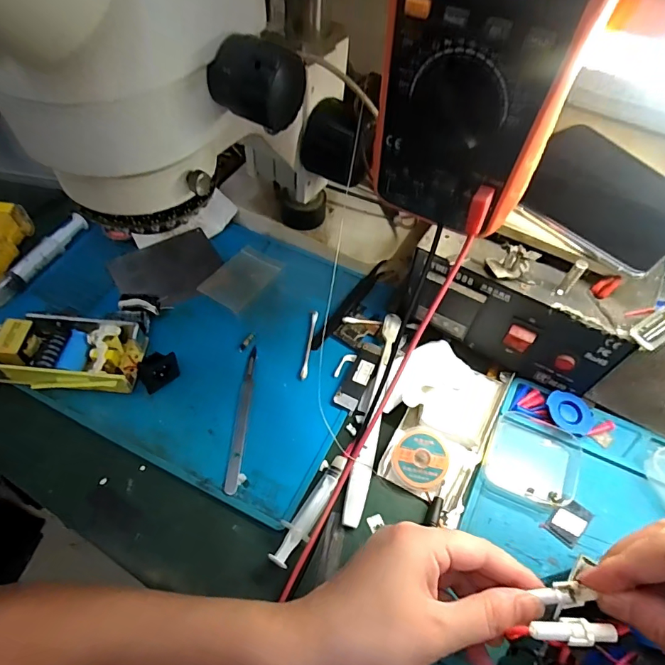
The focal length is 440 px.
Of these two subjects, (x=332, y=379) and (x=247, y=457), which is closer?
(x=247, y=457)

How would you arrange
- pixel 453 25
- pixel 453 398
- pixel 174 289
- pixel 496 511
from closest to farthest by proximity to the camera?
pixel 453 25
pixel 496 511
pixel 453 398
pixel 174 289

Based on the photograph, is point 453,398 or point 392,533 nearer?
point 392,533

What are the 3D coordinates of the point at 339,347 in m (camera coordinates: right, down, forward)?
(0.005, 0.015, 0.383)

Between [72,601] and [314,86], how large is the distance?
353mm

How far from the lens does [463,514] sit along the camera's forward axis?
1.004 ft

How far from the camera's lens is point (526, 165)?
0.788 ft

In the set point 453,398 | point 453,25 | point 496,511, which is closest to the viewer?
point 453,25

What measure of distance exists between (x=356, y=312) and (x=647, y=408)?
0.774 feet

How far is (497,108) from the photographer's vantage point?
0.741ft

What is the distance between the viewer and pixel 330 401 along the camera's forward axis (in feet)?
1.146

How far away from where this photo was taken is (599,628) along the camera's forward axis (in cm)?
19.9

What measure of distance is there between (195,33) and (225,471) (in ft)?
0.826

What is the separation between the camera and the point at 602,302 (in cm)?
32.4

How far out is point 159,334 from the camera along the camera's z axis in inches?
14.78

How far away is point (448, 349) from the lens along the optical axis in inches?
14.99

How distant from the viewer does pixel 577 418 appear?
348 millimetres

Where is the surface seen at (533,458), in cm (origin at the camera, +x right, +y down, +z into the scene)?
(15.2, 9.8, 33.5)

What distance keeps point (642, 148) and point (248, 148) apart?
32.3 cm

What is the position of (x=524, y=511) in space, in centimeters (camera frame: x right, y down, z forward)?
(13.8, 13.1, 31.1)

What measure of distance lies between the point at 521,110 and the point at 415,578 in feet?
0.744

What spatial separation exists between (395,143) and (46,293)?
0.329 m

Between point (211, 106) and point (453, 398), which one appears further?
point (453, 398)
